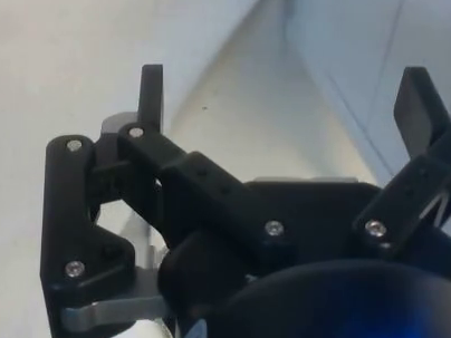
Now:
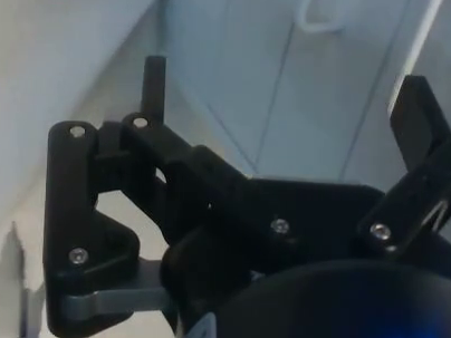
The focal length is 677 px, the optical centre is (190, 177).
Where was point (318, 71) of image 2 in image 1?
[427, 29]
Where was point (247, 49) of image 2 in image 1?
[363, 13]
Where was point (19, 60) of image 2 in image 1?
[152, 28]
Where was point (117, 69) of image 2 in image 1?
[243, 39]
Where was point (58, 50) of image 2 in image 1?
[188, 19]
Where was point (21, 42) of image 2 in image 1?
[155, 11]
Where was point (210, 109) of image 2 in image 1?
[327, 77]
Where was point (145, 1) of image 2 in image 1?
out of view
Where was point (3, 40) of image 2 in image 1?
[139, 8]
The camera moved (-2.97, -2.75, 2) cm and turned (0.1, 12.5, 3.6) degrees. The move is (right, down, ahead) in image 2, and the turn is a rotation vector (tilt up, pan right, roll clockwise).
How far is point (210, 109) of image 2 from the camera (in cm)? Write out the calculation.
Same point in image 1: (327, 77)
Lens distortion: small
With the camera's turn undone = (327, 77) rotated by (-0.1, -12.5, -3.6) degrees = (171, 76)
Shift in x = 171 − 210 = -39 px
Pixels from centre = 171 − 190 = -19 px
Depth = (focal length × move right − pixels from centre × move ahead) / shift = (677 × (-2.97) − (-19) × 2) / (-39) = (-2010.69 − (-38)) / (-39) = -1972.69 / (-39) = 50.6 cm
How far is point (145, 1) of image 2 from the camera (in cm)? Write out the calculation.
Same point in image 1: out of view, so can't triangulate
Estimated depth ≈ 52.1 cm
